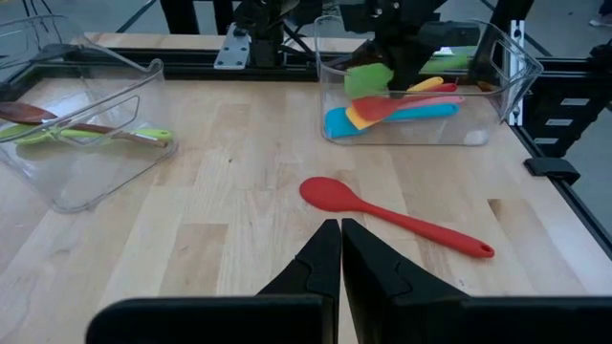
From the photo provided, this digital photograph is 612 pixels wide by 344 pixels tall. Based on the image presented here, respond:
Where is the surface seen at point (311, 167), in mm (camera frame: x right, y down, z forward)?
(3, -9, 369)

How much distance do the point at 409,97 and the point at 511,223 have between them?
184mm

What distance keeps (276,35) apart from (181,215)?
0.315m

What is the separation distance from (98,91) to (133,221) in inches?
10.73

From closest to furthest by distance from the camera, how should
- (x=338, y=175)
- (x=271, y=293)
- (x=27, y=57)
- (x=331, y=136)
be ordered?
(x=271, y=293)
(x=338, y=175)
(x=331, y=136)
(x=27, y=57)

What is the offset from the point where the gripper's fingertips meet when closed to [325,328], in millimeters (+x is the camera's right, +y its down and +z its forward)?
(-8, -1, -73)

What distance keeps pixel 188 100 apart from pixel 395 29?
0.995 feet

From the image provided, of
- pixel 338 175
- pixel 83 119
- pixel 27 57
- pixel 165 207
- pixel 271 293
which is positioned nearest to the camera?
pixel 271 293

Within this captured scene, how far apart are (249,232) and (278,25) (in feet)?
1.092

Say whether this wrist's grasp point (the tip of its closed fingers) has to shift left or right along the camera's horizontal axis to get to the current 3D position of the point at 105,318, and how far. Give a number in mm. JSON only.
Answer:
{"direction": "left", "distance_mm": 34}

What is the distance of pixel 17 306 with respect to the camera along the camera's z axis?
0.249 m

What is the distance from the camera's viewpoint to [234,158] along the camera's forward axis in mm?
377

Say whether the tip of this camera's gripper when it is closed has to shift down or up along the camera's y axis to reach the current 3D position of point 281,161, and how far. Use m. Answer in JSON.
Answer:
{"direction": "up", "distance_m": 0.035}

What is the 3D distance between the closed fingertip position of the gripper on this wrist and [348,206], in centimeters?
21.8

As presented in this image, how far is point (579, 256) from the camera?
0.294m

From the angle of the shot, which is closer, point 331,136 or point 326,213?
point 326,213

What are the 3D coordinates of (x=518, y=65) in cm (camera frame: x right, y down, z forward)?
(27.5, -14.4, 40.2)

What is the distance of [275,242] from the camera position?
297 mm

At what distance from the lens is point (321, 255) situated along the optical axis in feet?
0.248

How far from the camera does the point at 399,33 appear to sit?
1.180 ft

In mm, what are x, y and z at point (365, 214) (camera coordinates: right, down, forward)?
(60, 41, 323)

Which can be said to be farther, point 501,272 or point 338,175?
point 338,175

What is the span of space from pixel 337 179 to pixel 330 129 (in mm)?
76

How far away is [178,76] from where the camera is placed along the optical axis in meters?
0.499

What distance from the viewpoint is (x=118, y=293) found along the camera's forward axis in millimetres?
258

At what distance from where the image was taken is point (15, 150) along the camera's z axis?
36.5 cm

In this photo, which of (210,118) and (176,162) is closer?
(176,162)
